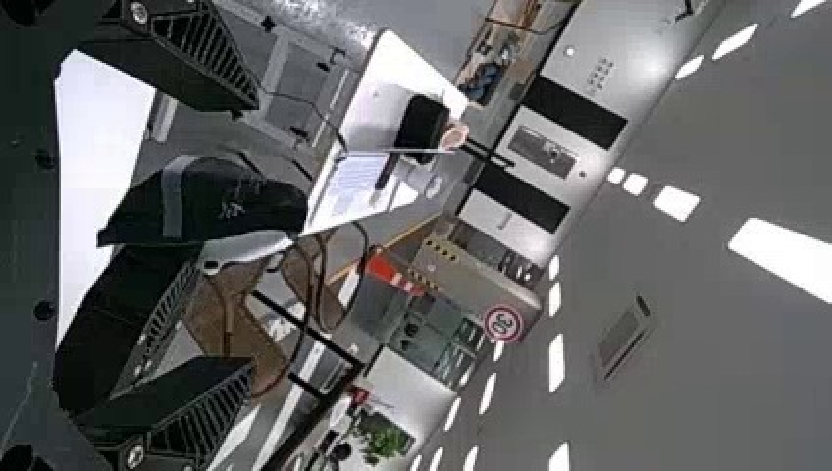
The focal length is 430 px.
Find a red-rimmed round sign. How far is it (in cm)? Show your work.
Position in the image: (503, 318)
Edge pixels: (489, 311), (517, 338)
Apparent size = √((517 − 489)² + (338 − 311)²) = 39 px
Physical size ≈ 45.3 cm
Distance from the camera = focal length × physical size / apparent size = 430 × 45.3 / 39 = 499.5 cm
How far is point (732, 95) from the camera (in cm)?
497.8
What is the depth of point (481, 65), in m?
4.744
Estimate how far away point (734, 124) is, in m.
4.439
